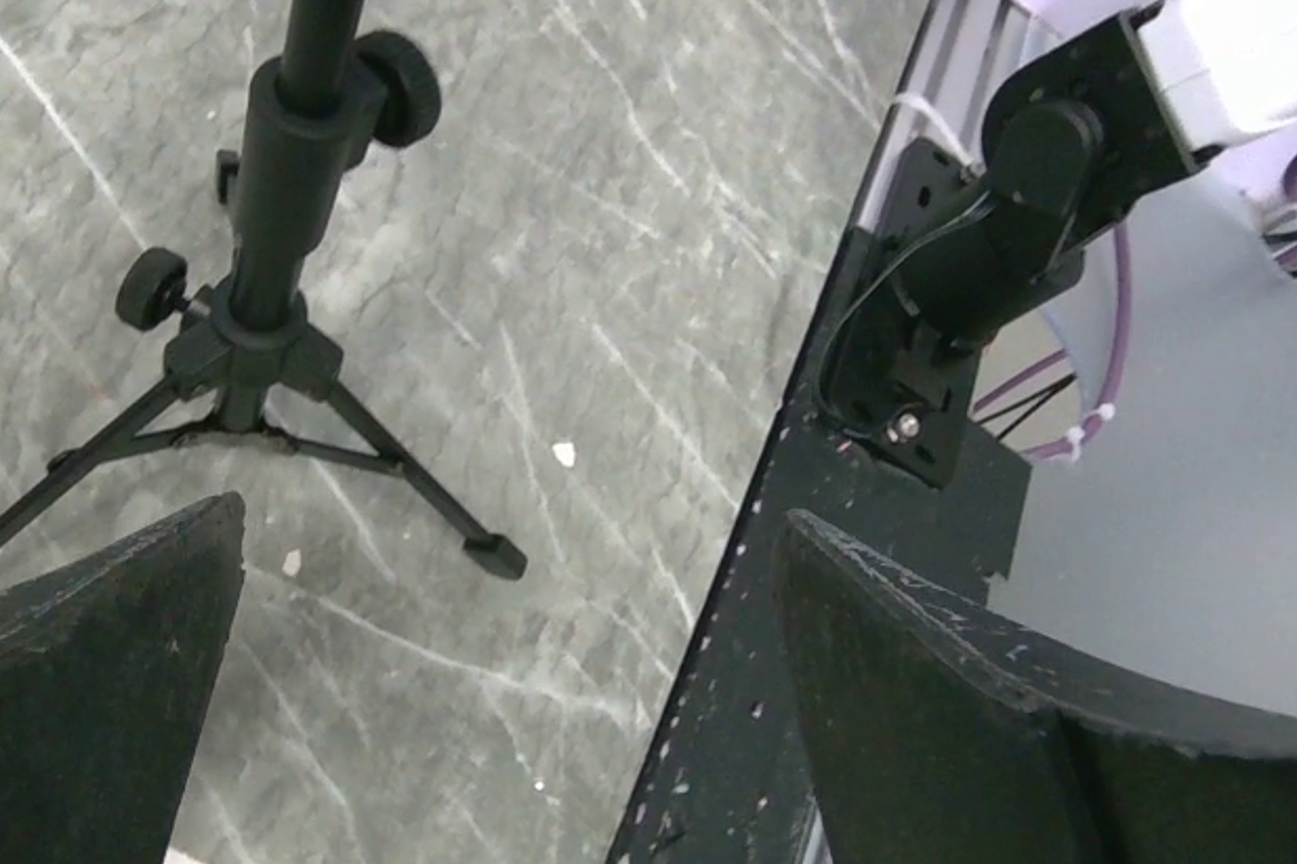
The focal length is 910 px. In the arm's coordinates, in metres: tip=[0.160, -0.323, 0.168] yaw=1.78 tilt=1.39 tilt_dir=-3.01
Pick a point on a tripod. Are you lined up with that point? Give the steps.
Tripod: pixel (343, 93)
Spot straight below the gripper: (333, 689)
Gap right in the image: about -0.038 m
Gap up in the image: about 0.065 m
Image right, in the arm's axes = (cos(yaw), sin(yaw)) = (cos(1.78), sin(1.78)) = (-0.208, 0.978)
Image up, in the arm's axes = (-sin(yaw), cos(yaw)) = (-0.978, -0.208)
Move = gap right * image right + gap up * image up = -0.038 * (-0.208, 0.978) + 0.065 * (-0.978, -0.208) = (-0.056, -0.051) m
Goal = tip + move = (0.160, -0.323) + (-0.056, -0.051) = (0.104, -0.374) m
Distance to move = sqrt((-0.056)^2 + (-0.051)^2) = 0.076 m
Lined up (within 0.02 m)? 0.076 >= 0.02, so no
